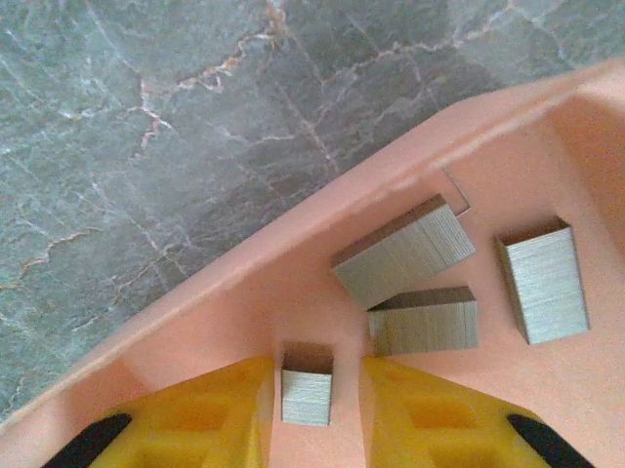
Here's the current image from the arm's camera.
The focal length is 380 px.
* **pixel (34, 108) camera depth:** 7.8 centimetres
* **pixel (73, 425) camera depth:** 11.9 centimetres
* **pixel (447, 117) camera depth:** 7.0 centimetres
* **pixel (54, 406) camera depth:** 11.6 centimetres
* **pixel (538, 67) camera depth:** 6.6 centimetres
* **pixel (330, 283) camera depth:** 8.6 centimetres
